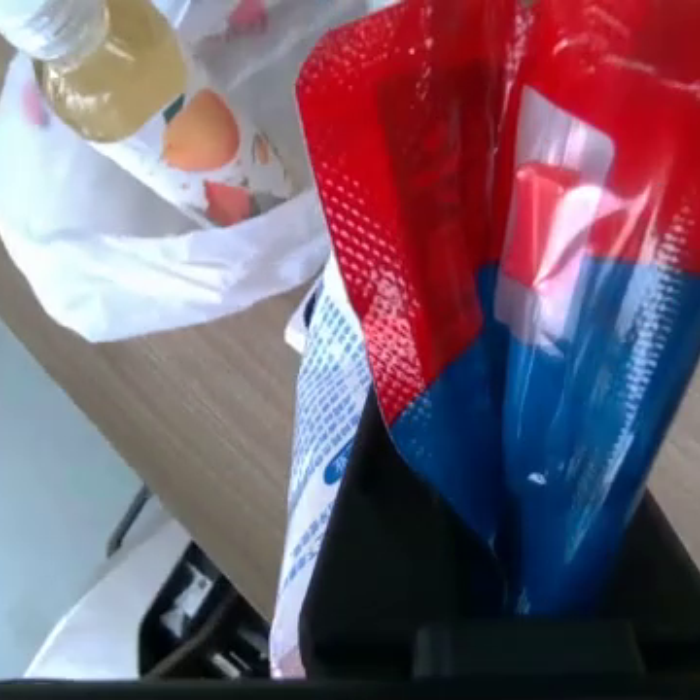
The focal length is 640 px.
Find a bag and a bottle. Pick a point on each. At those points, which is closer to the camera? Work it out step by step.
Bag: pixel (553, 137), depth ≈ 5.8 cm
Bottle: pixel (125, 86), depth ≈ 26.1 cm
Comparison: 5.8 < 26.1
Closer to the camera: bag
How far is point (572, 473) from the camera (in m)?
0.065
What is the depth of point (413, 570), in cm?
7.3
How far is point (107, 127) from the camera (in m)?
0.269
